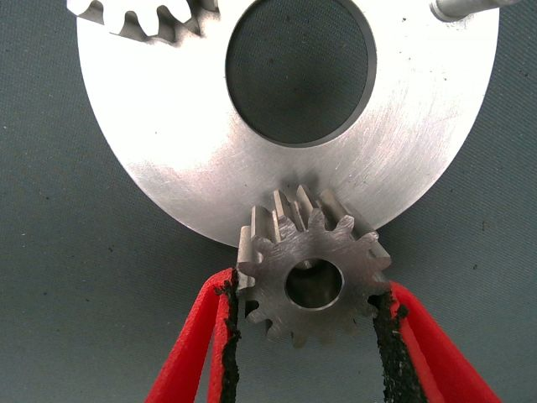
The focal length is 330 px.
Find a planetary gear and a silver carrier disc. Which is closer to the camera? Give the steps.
Planetary gear: at (315, 281), depth ≈ 9.2 cm
Silver carrier disc: at (192, 159), depth ≈ 11.3 cm
Compare the depths: 9.2 < 11.3
Closer: planetary gear
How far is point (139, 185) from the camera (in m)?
0.12
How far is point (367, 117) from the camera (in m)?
0.11
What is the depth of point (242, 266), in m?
0.08
